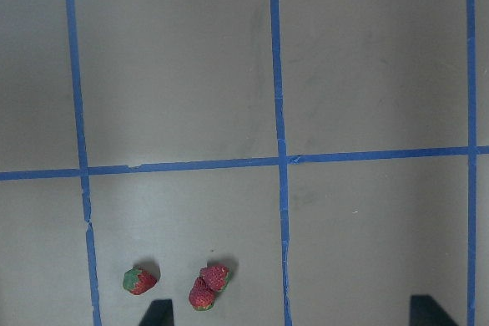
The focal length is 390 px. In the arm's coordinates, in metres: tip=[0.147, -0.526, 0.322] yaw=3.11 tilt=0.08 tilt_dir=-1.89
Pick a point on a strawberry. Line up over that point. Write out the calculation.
Strawberry: at (138, 280)
Going straight down, the gripper lands at: (266, 206)
Error right in the picture ≈ -0.154 m
Error up in the picture ≈ -0.083 m
Picture right, in the arm's axes = (cos(yaw), sin(yaw)) = (cos(3.11), sin(3.11)) = (-1.000, 0.032)
Picture up, in the arm's axes = (-sin(yaw), cos(yaw)) = (-0.032, -1.000)
Move = error right · picture right + error up · picture up = -0.154 · (-1.000, 0.032) + (-0.083) · (-0.032, -1.000) = (0.157, 0.078) m
Goal = tip + move = (0.147, -0.526) + (0.157, 0.078) = (0.304, -0.448) m
Distance to move = √(0.157² + 0.078²) = 0.175 m
Lined up before moving (within 0.02 m)? 0.175 ≥ 0.02, so no
